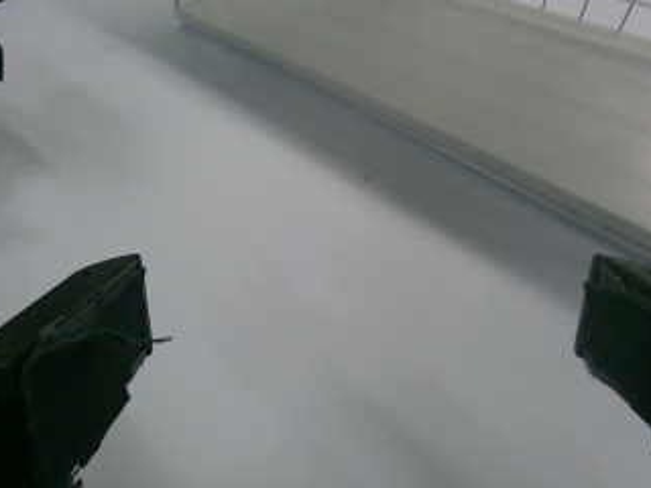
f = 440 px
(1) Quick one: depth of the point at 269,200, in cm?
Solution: 23.4
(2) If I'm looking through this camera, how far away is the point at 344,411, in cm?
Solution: 16.6
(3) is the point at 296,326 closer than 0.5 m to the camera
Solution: yes
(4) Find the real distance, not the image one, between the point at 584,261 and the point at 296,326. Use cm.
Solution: 13.1
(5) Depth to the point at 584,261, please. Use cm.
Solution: 19.7
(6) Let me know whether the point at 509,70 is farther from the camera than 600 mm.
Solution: no
